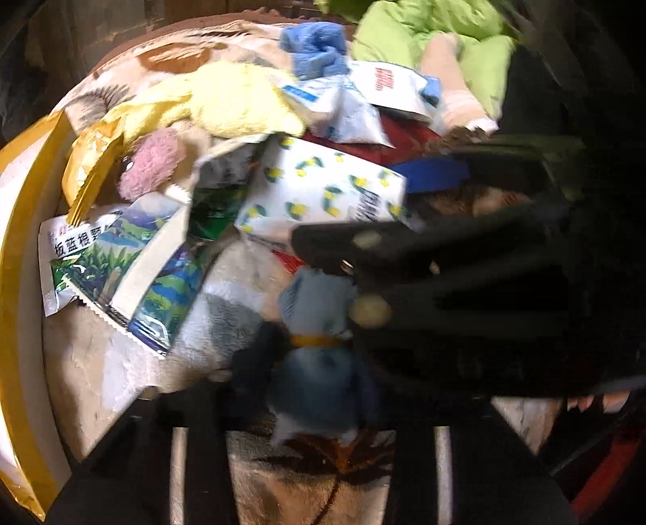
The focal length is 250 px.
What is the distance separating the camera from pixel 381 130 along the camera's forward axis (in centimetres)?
12.3

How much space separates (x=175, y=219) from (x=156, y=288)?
0.128 feet

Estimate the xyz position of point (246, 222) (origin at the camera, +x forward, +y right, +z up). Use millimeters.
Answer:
(100, -27, 18)

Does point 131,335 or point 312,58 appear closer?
point 131,335

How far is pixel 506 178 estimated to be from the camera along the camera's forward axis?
0.254ft

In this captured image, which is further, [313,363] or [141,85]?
[141,85]

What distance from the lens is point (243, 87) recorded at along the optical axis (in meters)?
0.12

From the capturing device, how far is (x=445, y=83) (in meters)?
0.20

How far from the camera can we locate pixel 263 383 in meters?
0.08

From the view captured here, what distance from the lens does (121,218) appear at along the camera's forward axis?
101mm

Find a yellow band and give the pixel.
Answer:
(319, 343)

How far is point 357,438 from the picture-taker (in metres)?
0.10

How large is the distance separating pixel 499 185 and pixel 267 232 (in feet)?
0.34

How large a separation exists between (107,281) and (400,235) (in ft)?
0.40

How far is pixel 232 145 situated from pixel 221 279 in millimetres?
64

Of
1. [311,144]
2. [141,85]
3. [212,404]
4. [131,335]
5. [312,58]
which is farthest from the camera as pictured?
[141,85]

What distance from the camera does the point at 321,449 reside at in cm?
10.0

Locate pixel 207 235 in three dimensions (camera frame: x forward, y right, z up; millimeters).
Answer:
(98, -43, 12)
